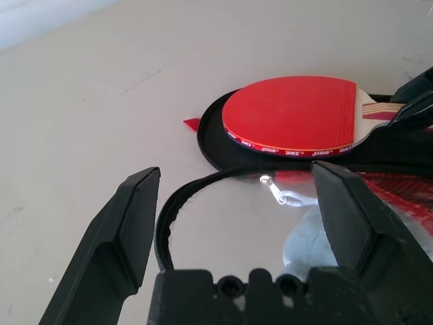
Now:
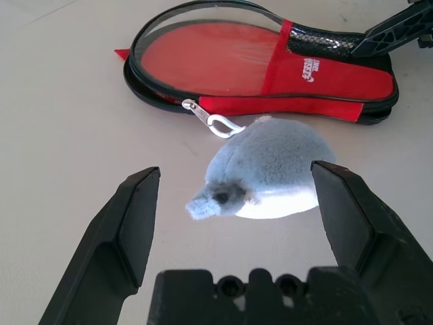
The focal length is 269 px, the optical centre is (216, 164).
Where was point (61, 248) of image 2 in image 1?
[141, 293]
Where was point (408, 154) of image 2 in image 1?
out of view
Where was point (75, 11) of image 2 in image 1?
[154, 87]
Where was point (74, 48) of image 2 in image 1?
[153, 117]
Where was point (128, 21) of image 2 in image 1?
[196, 92]
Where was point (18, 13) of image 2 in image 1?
[113, 93]
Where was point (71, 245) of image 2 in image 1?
[149, 291]
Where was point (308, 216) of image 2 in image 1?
hidden
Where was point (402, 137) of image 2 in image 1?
out of view
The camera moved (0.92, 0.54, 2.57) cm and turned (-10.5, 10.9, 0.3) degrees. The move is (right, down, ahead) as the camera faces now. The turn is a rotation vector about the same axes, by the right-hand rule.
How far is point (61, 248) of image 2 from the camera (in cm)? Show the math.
In image 1: (141, 293)
Lens distortion: small
Corrected for the turn = (141, 293) rotated by (10.5, -10.9, -0.3) degrees = (90, 244)
Disparity in x = 90 - 61 = 29 px
Pixels from centre = 90 - 216 = -126 px
Depth = (focal length × move right - pixels from centre × move ahead) / disparity = (269 × 0.92 - (-126) × 2.57) / 29 = (247.48 - (-323.82)) / 29 = 571.3 / 29 = 19.7 cm
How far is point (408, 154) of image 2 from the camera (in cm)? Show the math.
In image 1: out of view, so can't triangulate
Depth by eye ≈ 24.6 cm
